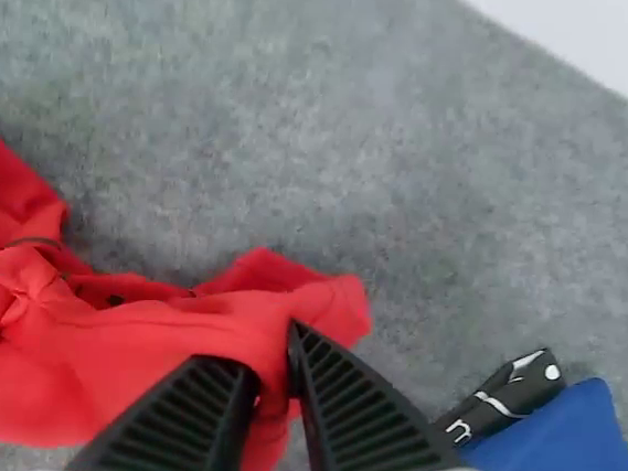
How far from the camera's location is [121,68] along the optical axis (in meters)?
0.315

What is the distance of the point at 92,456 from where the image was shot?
8.2cm

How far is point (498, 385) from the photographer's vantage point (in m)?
0.338

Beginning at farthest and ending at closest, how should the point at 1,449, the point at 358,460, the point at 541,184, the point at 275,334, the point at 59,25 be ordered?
the point at 541,184
the point at 59,25
the point at 1,449
the point at 275,334
the point at 358,460

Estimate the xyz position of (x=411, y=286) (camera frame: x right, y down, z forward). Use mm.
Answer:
(67, 35, 343)

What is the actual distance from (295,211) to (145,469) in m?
0.255

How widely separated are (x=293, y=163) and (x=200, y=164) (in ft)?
0.199

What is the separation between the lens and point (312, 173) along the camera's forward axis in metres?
0.337

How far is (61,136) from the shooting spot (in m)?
0.298

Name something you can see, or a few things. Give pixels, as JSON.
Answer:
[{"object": "red shirt", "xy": [118, 346]}]

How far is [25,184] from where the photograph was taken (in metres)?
0.274

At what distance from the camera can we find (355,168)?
0.346 meters

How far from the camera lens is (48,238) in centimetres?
25.4

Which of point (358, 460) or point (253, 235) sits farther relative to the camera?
point (253, 235)

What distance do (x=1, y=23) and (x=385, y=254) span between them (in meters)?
0.277

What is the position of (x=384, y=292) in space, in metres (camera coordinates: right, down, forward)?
(0.048, 0.039, 0.337)

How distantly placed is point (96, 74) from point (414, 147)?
21.6 centimetres
